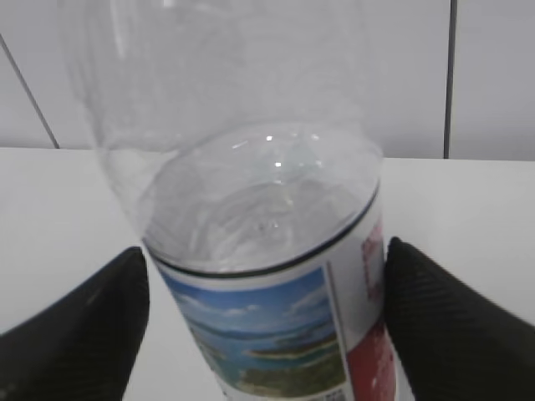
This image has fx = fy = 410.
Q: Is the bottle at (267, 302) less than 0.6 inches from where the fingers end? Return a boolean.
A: false
